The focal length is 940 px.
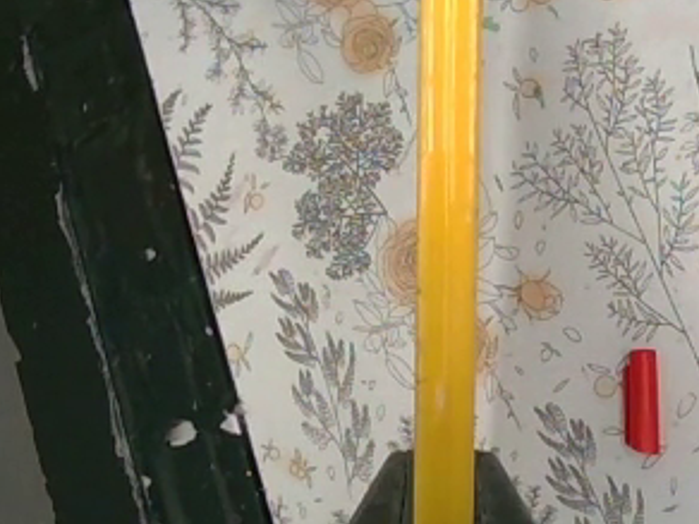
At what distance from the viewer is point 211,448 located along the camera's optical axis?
17.91 inches

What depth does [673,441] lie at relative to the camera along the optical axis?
36.1 cm

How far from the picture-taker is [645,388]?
36.1 centimetres

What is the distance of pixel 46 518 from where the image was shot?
0.493 meters

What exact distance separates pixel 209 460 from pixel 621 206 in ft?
0.742

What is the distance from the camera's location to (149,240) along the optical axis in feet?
1.589

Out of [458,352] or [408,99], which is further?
[408,99]

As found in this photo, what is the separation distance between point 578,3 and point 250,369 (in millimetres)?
221

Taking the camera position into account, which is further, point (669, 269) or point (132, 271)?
point (132, 271)

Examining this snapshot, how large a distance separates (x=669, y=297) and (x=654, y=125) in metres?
0.071

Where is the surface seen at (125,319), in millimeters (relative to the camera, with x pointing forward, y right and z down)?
(486, -111, 30)

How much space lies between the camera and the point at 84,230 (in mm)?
503

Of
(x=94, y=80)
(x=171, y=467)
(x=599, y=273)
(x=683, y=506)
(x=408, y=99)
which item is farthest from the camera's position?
(x=94, y=80)

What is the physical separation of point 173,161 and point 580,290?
0.215 m

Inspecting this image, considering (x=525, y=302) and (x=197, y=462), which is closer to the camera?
(x=525, y=302)

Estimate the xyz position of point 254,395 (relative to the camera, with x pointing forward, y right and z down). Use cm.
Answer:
(44.8, -4.4, 6.4)

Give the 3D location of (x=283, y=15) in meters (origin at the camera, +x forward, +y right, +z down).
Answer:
(0.466, -0.030, -0.116)

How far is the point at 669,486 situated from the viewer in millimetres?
359

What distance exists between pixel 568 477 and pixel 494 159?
0.459 feet

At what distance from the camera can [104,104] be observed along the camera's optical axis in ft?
1.663

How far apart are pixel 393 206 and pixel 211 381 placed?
0.404 feet

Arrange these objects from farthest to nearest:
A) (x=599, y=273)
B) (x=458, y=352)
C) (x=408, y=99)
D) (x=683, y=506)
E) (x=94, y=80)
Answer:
(x=94, y=80), (x=408, y=99), (x=599, y=273), (x=683, y=506), (x=458, y=352)

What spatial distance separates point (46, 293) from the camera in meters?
0.510
